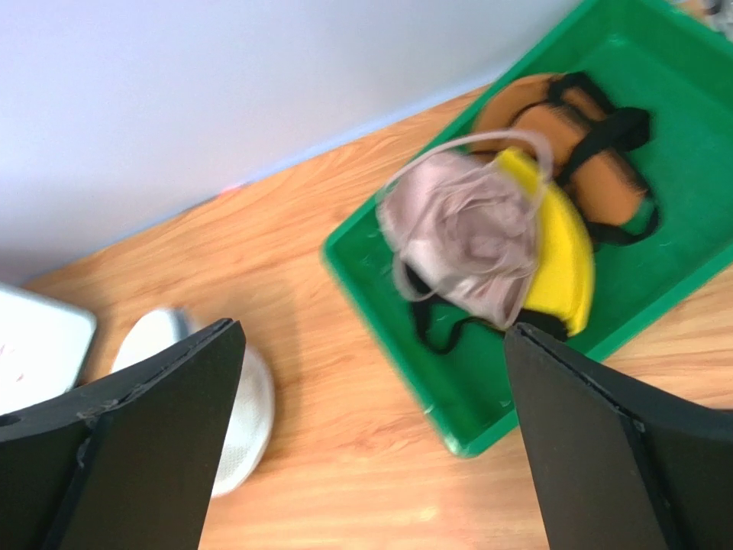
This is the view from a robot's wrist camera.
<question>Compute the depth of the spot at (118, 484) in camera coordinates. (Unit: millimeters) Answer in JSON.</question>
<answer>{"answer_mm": 81}</answer>
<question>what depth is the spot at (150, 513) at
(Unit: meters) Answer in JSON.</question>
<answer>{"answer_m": 0.092}</answer>
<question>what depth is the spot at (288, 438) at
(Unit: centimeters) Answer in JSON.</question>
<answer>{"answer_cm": 53.7}</answer>
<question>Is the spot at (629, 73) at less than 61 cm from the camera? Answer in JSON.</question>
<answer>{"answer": true}</answer>
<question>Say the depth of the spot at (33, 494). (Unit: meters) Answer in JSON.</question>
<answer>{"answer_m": 0.062}</answer>
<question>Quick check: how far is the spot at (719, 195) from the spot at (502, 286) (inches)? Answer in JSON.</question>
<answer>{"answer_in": 8.1}</answer>
